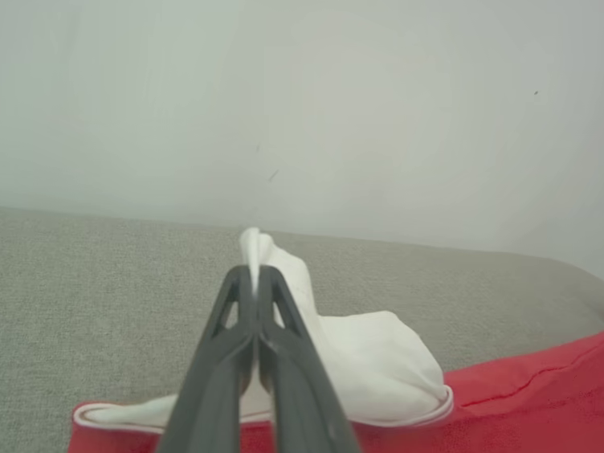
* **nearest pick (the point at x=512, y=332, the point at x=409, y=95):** point at x=512, y=332
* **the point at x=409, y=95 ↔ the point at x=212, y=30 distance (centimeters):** 28.5
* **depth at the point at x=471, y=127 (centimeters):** 65.5
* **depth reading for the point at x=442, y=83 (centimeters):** 59.8
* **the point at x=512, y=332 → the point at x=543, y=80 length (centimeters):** 44.4
